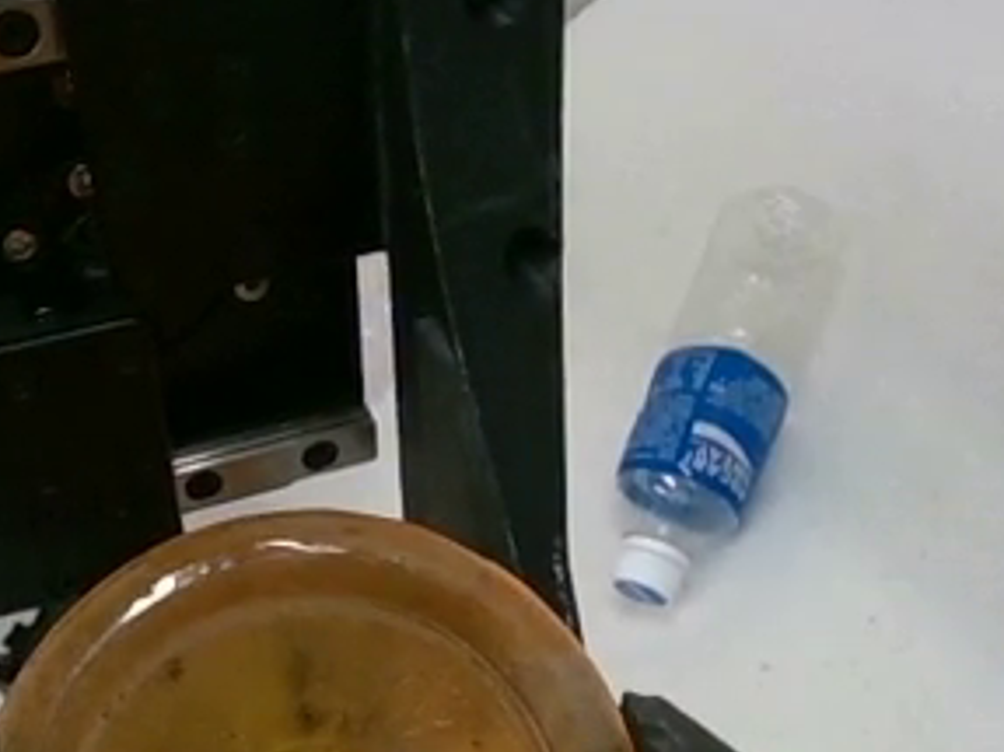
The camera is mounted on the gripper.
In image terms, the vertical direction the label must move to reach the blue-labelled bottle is up.
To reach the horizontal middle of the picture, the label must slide left.
